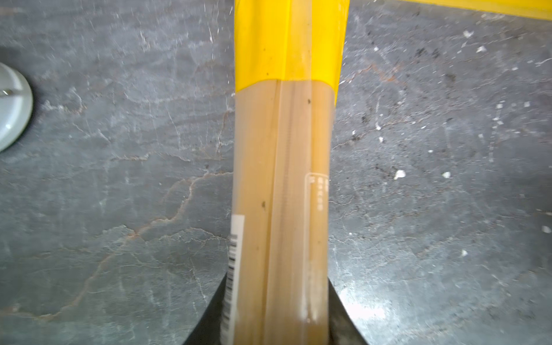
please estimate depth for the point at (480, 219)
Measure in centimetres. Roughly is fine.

Somewhere near 20cm.

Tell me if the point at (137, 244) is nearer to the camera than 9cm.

no

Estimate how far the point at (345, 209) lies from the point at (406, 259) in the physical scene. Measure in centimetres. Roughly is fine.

Looks like 7cm.

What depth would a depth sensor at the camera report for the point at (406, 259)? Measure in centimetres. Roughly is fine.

The depth is 19cm.

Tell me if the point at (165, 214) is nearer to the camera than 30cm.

yes

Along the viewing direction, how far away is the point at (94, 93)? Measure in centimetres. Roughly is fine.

It's 19cm away.

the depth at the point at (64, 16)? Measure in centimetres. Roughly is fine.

The depth is 21cm.

